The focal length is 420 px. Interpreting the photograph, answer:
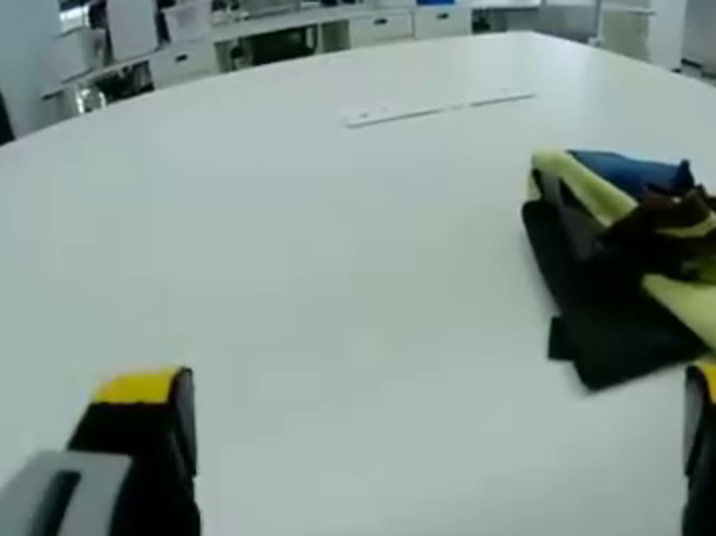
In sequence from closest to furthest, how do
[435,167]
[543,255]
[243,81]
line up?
1. [543,255]
2. [435,167]
3. [243,81]

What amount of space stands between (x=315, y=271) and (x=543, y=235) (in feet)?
0.528

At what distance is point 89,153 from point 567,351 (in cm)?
78.1

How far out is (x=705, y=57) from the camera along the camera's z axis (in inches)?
126.67

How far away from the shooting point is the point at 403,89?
655mm

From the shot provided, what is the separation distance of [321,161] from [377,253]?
0.190 m

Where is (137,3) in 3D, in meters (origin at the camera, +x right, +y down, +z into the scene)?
(-1.317, -1.359, 1.769)

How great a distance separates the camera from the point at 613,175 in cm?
26.8

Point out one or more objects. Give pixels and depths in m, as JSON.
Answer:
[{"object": "thin pale strip", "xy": [437, 105], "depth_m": 0.562}, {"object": "white bench", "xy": [277, 307], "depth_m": 0.279}]

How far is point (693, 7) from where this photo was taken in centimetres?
306.1

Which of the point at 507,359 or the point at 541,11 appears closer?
the point at 507,359

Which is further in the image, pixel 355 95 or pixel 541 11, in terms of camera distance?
pixel 541 11

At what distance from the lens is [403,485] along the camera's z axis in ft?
0.567

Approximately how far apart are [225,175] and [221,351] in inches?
10.69

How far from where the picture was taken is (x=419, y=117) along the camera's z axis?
54.3 cm

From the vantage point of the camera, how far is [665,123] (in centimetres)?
44.0

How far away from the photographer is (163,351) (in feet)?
0.843

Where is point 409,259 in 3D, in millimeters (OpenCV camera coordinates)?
(36, -6, 301)
